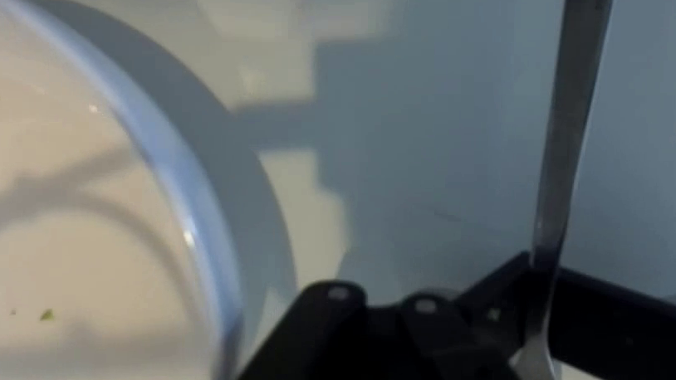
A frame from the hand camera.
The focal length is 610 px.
The camera sees the surface at (128,143) at a depth of 17.9 cm.
Along the optical axis, the surface at (123,219) is offset behind the surface at (547,316) by 3.6 cm.
Measured from the camera, the surface at (317,179) is 17.7 cm away.
Measured in 3D, the distance from the surface at (372,68) to the surface at (161,202) is 7.1 cm.
